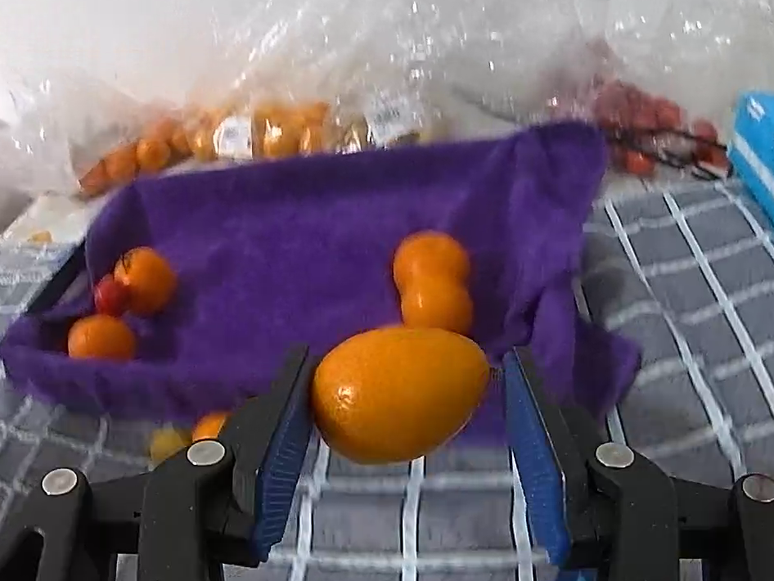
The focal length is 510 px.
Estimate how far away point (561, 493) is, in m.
0.069
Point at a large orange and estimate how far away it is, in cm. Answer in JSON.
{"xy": [393, 391], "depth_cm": 9.9}
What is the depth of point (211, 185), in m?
0.380
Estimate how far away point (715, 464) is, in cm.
15.0
